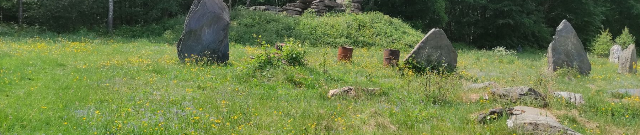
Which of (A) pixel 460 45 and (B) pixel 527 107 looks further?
(A) pixel 460 45

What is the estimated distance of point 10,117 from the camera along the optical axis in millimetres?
4176

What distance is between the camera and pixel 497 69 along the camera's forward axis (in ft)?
38.7

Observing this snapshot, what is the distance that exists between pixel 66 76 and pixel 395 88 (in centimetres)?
597

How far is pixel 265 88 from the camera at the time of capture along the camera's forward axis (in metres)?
6.86

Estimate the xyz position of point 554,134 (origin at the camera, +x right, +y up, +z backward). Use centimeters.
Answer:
(229, -65, -389)

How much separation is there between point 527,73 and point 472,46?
1746 centimetres

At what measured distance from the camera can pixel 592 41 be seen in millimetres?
27209

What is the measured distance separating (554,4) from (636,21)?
25.6ft

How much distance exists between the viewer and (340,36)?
18.8 meters

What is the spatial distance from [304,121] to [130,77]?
14.2ft

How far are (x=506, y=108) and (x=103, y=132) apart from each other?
4.65 meters

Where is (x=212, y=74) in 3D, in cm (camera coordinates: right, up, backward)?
(-216, -13, -799)

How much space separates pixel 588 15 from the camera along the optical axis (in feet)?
93.6

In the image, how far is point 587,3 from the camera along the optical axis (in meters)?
28.0

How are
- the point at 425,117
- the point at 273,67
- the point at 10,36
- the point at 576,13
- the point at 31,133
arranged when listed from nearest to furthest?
the point at 31,133 < the point at 425,117 < the point at 273,67 < the point at 10,36 < the point at 576,13

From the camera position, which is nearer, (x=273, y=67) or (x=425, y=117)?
(x=425, y=117)

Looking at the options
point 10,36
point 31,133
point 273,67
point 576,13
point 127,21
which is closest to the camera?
point 31,133

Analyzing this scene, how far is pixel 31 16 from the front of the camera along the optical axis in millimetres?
19759

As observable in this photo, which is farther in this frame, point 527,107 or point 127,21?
point 127,21

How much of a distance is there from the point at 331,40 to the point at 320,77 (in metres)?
10.4

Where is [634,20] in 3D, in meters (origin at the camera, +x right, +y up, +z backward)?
(25.35, 3.81, -32.00)

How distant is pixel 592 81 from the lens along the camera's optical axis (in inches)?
370
